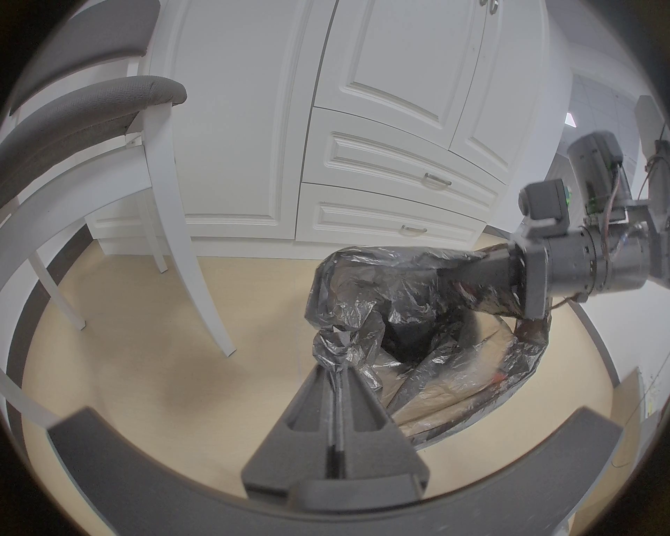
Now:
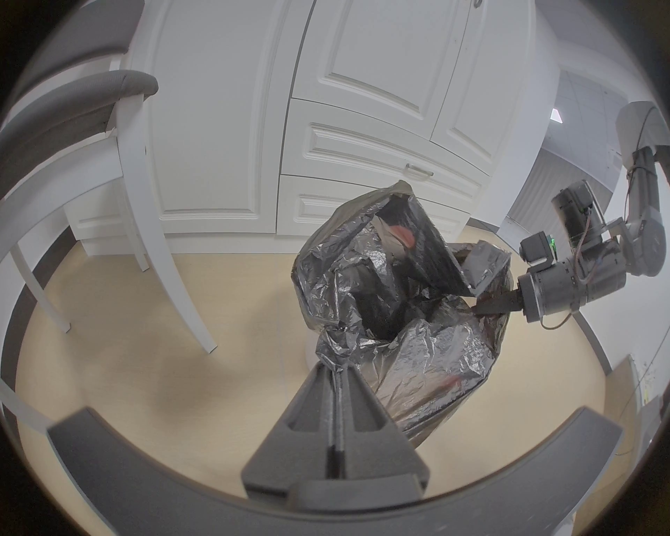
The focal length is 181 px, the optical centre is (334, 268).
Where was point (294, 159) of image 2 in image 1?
[315, 168]
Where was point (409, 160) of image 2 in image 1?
[427, 170]
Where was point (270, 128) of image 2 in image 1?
[292, 137]
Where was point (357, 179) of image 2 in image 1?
[376, 188]
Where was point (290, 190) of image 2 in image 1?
[310, 198]
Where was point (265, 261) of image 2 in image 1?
[284, 266]
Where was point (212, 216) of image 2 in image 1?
[232, 221]
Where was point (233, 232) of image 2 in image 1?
[253, 237]
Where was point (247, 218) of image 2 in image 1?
[268, 225]
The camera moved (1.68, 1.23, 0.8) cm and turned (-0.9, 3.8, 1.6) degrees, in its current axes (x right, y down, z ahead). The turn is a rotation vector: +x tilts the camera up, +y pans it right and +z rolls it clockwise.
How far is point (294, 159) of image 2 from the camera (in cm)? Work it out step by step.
Match in image 1: (315, 168)
Lens distortion: too large to triangulate
Depth ~ 39.6 cm
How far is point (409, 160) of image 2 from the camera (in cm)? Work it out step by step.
Match in image 1: (427, 170)
Lens distortion: too large to triangulate
Depth ~ 45.8 cm
